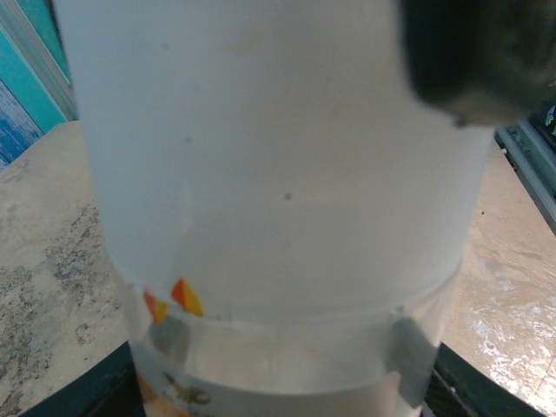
Where along the depth axis is the spot at (507, 377), counting from the camera?
Approximately 17.9 cm
How much greater is the camera distance to the spot at (479, 259) than to the spot at (526, 334)?
Approximately 4.2 cm
Out of the spot at (1, 269) and the spot at (466, 327), which is closer in?
The spot at (466, 327)
Tell me which of the spot at (493, 184) and the spot at (63, 225) sits nearer to the lens.
The spot at (493, 184)
Say how far the spot at (466, 327) is from the spot at (526, 334).
Approximately 3.0 cm
